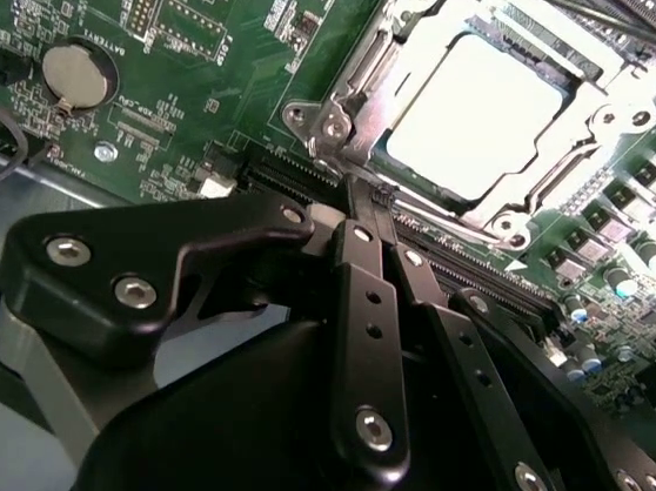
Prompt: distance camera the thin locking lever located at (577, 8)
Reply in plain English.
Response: The thin locking lever located at (577, 8) lies at roughly 125 millimetres from the camera.

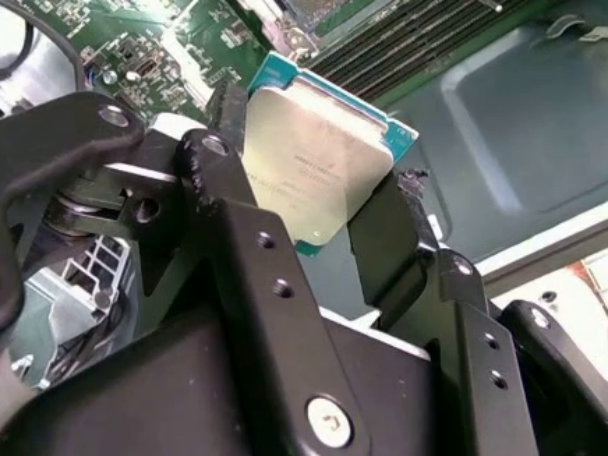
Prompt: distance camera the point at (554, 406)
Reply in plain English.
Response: The point at (554, 406) lies at roughly 105 millimetres from the camera.

